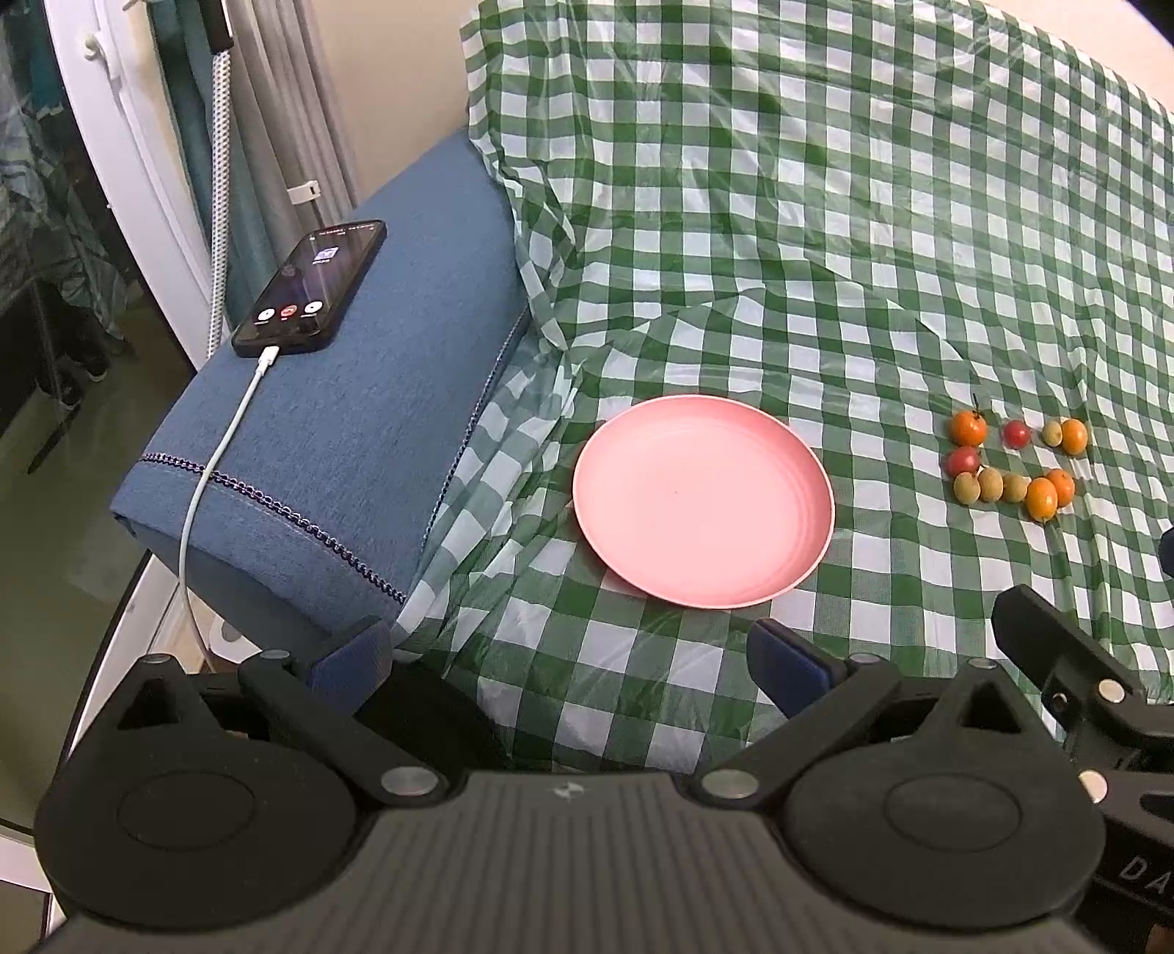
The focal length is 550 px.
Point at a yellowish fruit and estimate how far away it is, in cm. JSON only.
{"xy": [988, 478], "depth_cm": 38.3}
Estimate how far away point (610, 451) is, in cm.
42.8
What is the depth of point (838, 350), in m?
0.515
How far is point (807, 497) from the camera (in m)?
0.400
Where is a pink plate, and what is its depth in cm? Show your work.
Position in the image: (703, 501)
Edge pixels: (579, 459), (828, 542)
Span in the image = sqrt((828 - 579)**2 + (542 - 459)**2) = 262 px
True span ~ 19.8 cm
Distance = focal length * true span / span in the image = 550 * 19.8 / 262 = 41.6 cm
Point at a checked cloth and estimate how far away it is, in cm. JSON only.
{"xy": [850, 220], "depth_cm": 54.8}
